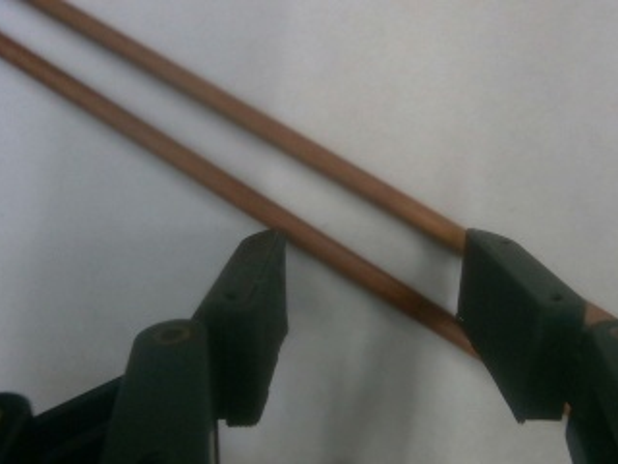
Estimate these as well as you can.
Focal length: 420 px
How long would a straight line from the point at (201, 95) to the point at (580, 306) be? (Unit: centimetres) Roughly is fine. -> Approximately 10 centimetres.
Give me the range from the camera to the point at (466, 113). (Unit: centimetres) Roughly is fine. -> Looks like 11 centimetres.
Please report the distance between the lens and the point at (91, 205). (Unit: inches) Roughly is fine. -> Its depth is about 4 inches.
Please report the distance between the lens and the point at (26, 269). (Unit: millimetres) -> The depth is 109 millimetres.
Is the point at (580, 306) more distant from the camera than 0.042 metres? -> Yes
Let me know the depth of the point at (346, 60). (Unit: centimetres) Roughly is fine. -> 11 centimetres.
